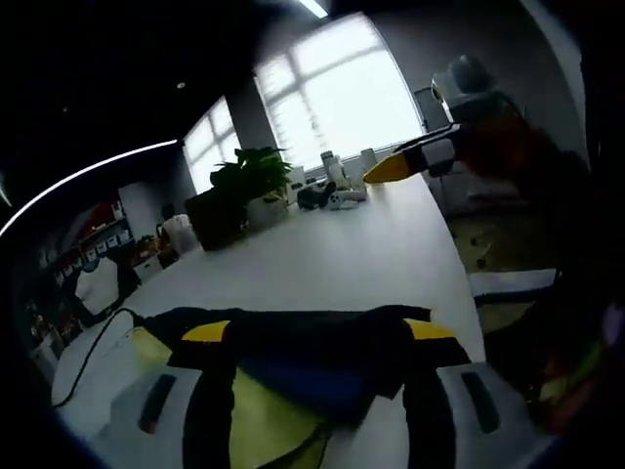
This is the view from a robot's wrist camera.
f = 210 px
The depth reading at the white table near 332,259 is 0.35 m.
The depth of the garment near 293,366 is 0.14 m.
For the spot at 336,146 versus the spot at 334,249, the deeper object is the spot at 336,146.
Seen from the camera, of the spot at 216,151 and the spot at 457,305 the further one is the spot at 216,151.
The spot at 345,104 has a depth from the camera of 1.96 m.
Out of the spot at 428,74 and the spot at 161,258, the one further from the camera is the spot at 161,258.
